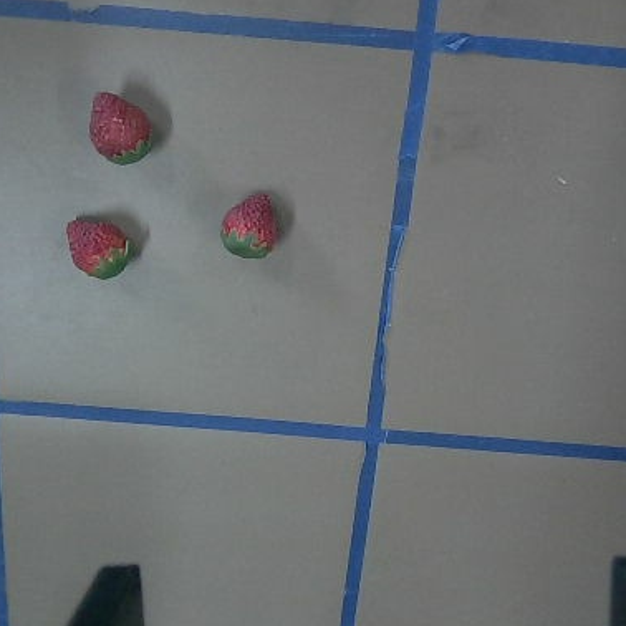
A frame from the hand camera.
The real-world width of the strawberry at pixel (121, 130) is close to 3.1cm.
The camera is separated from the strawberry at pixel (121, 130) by 39.5cm.
